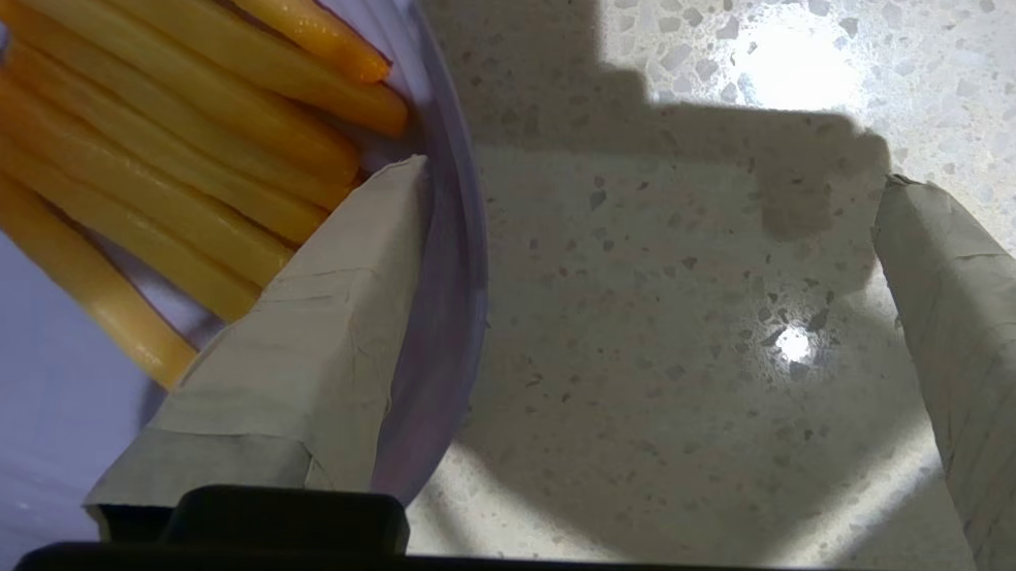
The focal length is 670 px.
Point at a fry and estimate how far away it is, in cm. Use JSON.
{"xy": [70, 260], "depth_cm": 15.2}
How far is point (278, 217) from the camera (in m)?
0.144
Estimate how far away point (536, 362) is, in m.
0.165
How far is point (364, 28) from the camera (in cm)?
13.4
